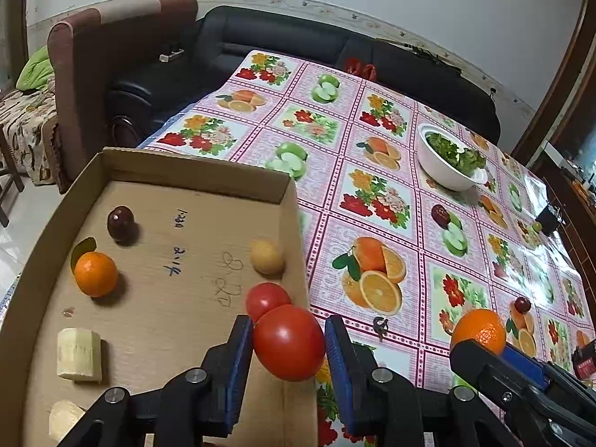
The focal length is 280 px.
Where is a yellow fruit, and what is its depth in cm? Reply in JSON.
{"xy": [267, 257], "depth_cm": 21.7}
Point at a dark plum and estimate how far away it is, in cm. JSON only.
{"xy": [121, 224], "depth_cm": 19.5}
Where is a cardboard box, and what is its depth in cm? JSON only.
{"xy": [194, 171], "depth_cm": 25.2}
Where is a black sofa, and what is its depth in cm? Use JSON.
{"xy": [302, 53], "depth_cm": 117.6}
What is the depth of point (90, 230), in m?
0.206
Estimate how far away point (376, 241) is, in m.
0.291
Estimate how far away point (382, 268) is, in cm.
27.0
